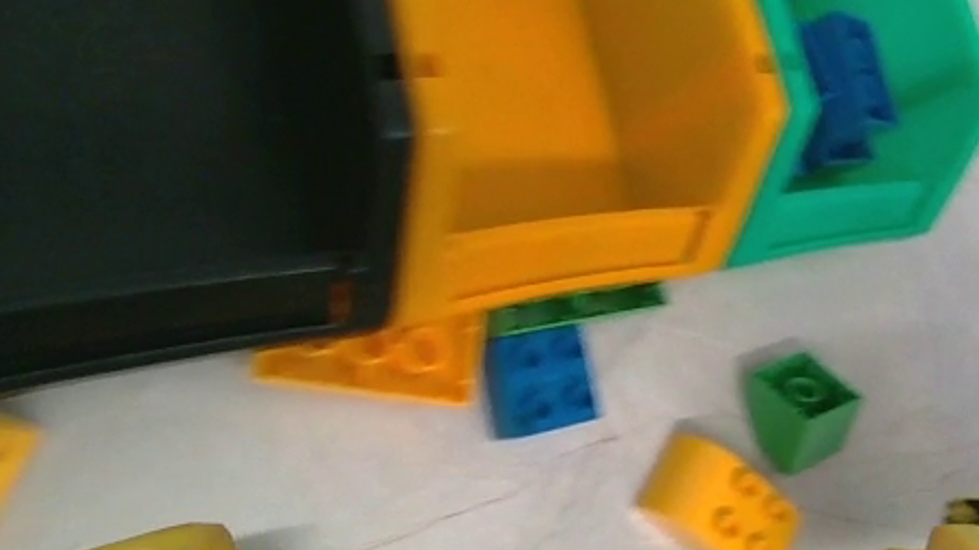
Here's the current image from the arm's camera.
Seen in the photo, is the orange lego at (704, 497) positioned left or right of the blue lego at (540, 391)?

right

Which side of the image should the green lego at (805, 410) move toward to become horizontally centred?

left

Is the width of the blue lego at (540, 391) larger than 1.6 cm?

yes

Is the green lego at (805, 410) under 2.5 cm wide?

no

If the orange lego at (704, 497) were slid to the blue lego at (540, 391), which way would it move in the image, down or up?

up

